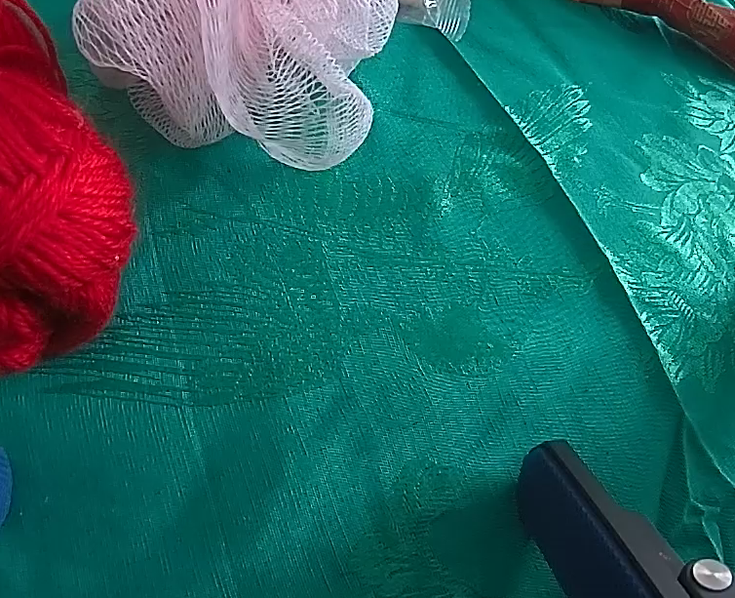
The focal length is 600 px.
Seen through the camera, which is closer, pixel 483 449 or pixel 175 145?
pixel 483 449

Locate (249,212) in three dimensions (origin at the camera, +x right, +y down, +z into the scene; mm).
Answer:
(-29, -21, 144)

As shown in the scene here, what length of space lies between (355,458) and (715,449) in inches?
3.51

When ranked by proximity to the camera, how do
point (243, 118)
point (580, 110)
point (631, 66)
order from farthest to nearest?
1. point (631, 66)
2. point (580, 110)
3. point (243, 118)

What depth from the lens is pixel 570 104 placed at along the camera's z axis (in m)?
0.191

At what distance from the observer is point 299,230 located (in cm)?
14.4

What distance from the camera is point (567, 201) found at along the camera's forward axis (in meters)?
0.163

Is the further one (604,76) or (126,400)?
(604,76)

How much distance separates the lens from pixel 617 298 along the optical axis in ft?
0.480

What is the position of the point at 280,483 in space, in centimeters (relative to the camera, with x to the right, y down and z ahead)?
(-1.6, 3.5, 11.0)

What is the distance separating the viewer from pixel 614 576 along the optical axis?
78 millimetres

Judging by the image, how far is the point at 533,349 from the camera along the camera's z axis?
0.442ft

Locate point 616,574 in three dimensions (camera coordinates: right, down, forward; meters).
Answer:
(0.039, 0.041, 0.078)

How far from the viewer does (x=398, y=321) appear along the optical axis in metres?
0.133

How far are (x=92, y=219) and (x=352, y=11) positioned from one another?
83mm

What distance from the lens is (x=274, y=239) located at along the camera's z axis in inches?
5.56

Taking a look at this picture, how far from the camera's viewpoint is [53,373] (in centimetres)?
11.3

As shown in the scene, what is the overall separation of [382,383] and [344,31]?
0.276 ft

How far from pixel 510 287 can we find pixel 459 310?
0.016 metres

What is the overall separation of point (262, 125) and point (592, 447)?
103mm

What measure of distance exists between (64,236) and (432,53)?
5.78 inches

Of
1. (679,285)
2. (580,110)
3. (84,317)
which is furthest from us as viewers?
(580,110)

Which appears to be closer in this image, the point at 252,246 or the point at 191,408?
the point at 191,408
